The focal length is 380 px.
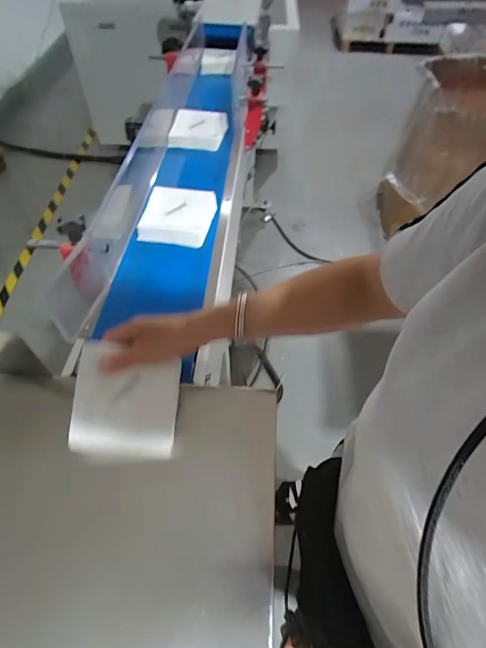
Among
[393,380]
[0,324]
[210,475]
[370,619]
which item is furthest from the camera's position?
[0,324]

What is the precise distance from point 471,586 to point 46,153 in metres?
2.797

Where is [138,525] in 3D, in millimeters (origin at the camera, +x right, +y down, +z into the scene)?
(-166, 320, 600)

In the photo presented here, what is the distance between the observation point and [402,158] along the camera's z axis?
1.661 metres

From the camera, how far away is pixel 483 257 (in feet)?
0.654

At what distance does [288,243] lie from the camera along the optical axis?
1965mm

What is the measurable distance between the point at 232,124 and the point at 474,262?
95.4 cm

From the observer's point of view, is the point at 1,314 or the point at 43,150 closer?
the point at 1,314

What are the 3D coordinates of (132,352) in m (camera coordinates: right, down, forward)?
(-0.135, 0.034, 0.463)

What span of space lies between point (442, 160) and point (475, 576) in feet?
5.594

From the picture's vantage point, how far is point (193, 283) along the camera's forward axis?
2.421ft

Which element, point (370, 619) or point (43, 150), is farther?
point (43, 150)

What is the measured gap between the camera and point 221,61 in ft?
3.745

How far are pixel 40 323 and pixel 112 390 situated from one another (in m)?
1.538

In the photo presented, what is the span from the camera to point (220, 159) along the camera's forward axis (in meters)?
0.916

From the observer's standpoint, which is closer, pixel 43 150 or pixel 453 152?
pixel 453 152

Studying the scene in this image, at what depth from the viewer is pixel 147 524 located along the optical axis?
0.602m

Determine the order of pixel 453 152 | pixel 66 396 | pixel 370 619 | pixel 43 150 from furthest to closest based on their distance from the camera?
pixel 43 150 > pixel 453 152 > pixel 66 396 > pixel 370 619

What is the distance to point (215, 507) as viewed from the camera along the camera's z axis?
2.032 feet

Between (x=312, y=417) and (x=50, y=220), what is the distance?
1.637 metres

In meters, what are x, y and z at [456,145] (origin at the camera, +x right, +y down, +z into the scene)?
(0.818, -0.683, 1.452)

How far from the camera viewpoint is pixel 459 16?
128.1 cm

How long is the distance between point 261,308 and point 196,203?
35.8 cm
